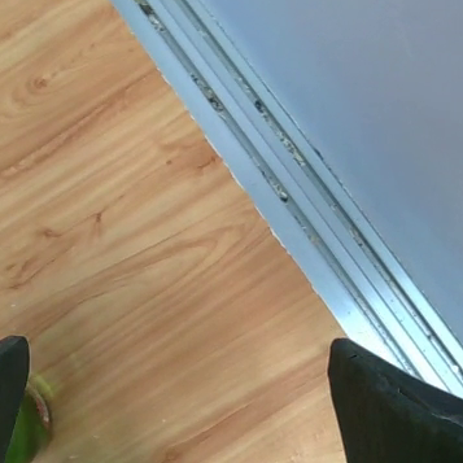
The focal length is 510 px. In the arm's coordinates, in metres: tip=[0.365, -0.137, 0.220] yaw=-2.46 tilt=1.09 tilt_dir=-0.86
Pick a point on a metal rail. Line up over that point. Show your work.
Metal rail: at (332, 237)
Where the gripper would land: (204, 380)
Offset right in the picture ≈ 0.098 m
Offset up in the picture ≈ 0.110 m
Picture right, in the arm's axes = (cos(yaw), sin(yaw)) = (cos(-2.46), sin(-2.46)) = (-0.777, -0.630)
Picture up, in the arm's axes = (-sin(yaw), cos(yaw)) = (0.630, -0.777)
Move = offset right × picture right + offset up × picture up = 0.098 × (-0.777, -0.630) + 0.110 × (0.630, -0.777) = (-0.007, -0.147) m
Target = tip + move = (0.365, -0.137) + (-0.007, -0.147) = (0.358, -0.284) m
Length of the move = √((-0.007)² + (-0.147)²) = 0.147 m
Lined up to begin with (within 0.02 m)? 0.147 ≥ 0.02, so no
